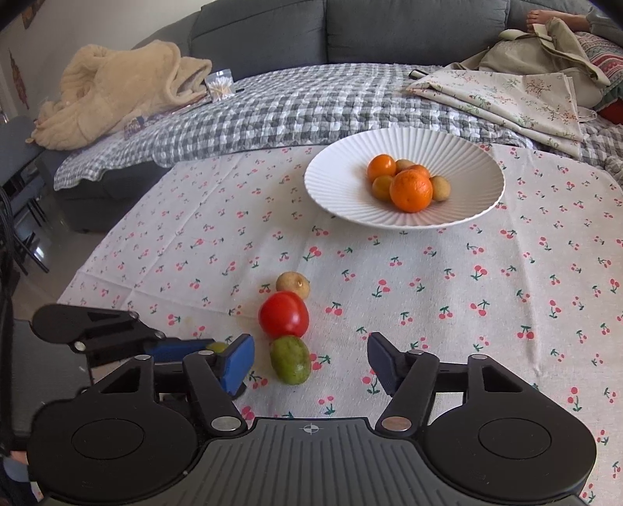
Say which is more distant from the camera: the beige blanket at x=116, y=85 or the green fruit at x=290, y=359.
The beige blanket.
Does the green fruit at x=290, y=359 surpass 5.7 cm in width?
No.
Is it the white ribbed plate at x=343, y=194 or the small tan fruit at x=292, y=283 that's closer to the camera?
Closer: the small tan fruit
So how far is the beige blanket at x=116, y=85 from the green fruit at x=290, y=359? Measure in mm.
1286 mm or so.
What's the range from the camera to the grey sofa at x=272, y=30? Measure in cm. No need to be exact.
About 74 cm from the camera.
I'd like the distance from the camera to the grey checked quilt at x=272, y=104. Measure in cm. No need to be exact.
47 cm, roughly.
